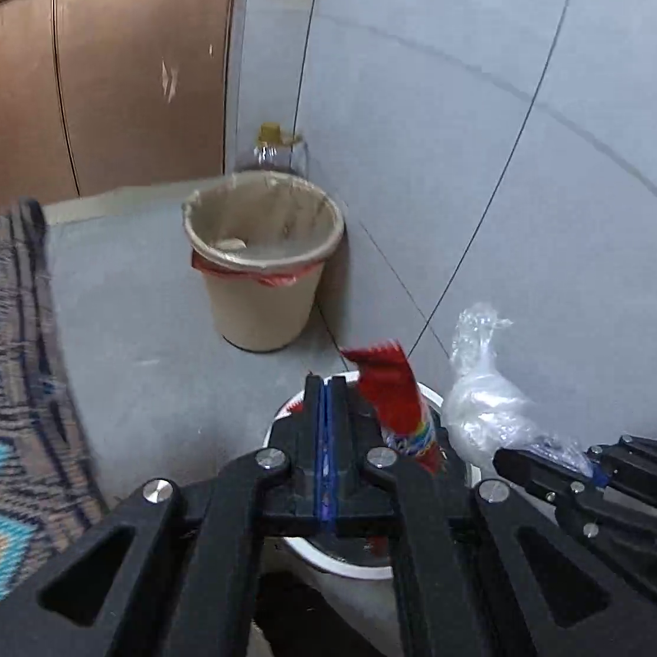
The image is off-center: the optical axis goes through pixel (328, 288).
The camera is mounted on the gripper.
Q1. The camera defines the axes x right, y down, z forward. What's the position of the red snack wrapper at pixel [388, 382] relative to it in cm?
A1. (2.0, 3.0, 11.3)

